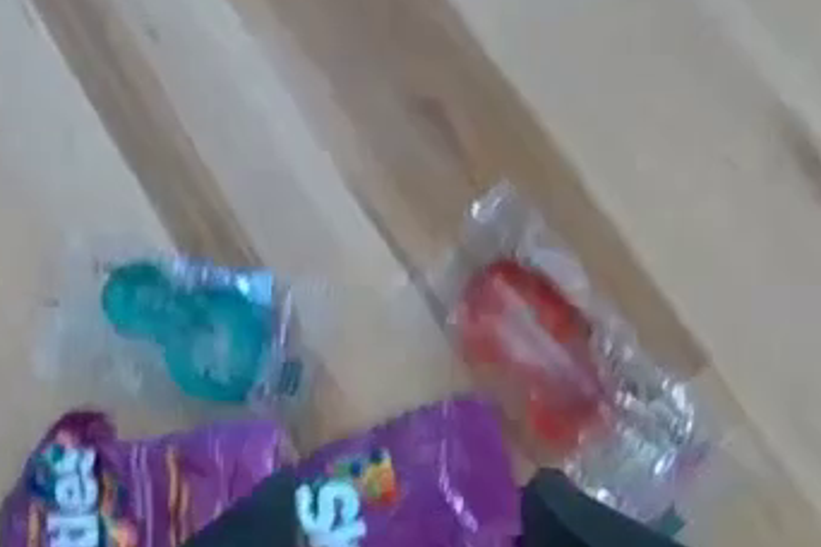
Query: In a Ken Burns effect going from the teal sweet at (190, 322) to the red sweet at (536, 334), does the view drift left or right?
Result: Right
Query: Pulling the red sweet at (536, 334) to centre it in the picture: is the trailing edge its left or right side?
Result: Right
Query: To set a cup down as far from the teal sweet at (190, 322) as possible, which side of the image should it go on, right or left?
Result: Right
